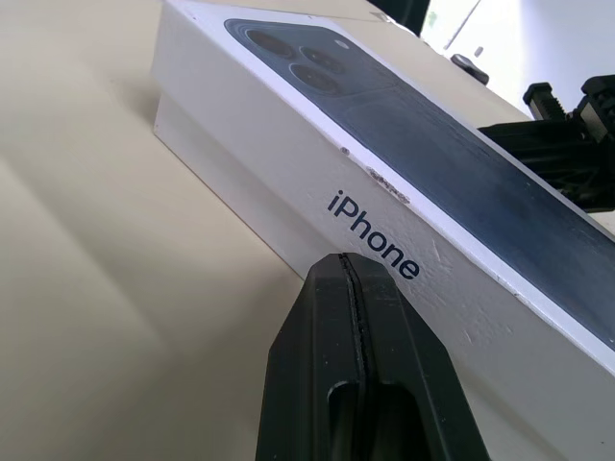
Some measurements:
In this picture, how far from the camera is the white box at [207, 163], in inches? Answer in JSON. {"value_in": 5.0}
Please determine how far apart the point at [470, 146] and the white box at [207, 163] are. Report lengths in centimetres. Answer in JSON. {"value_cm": 10.0}
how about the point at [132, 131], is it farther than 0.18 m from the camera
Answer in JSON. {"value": false}
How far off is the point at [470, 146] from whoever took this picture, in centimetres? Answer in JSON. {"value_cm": 14.6}
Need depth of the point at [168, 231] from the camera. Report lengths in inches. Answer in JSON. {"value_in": 4.5}
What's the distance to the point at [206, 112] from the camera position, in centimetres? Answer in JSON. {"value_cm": 11.4}
